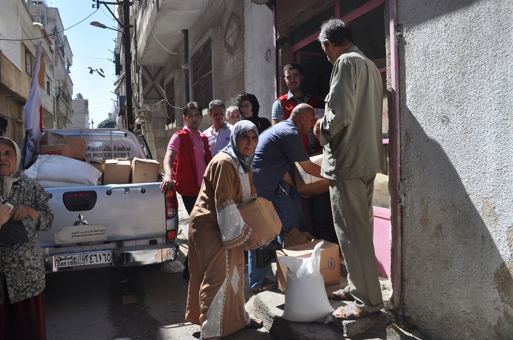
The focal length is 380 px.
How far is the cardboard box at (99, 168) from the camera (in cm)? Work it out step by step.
Endpoints: (97, 161), (97, 185)
True span ≈ 28.4 cm
Apparent span = 185 - 161 = 24 px
Distance from the camera = focal length × true span / apparent span = 380 × 28.4 / 24 = 449.7 cm
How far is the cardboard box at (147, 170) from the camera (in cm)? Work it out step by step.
Endpoints: (132, 169), (159, 169)
True span ≈ 30.6 cm
Apparent span = 159 - 132 = 27 px
Distance from the camera = focal length × true span / apparent span = 380 × 30.6 / 27 = 430.7 cm
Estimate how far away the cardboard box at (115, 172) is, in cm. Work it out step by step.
Endpoints: (103, 171), (131, 171)
True span ≈ 31.0 cm
Apparent span = 131 - 103 = 28 px
Distance from the camera = focal length × true span / apparent span = 380 × 31.0 / 28 = 420.7 cm
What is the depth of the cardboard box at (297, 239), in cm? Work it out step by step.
Endpoints: (283, 245), (314, 238)
True span ≈ 30.3 cm
Apparent span = √((314 - 283)² + (245 - 238)²) = 32 px
Distance from the camera = focal length × true span / apparent span = 380 × 30.3 / 32 = 359.8 cm
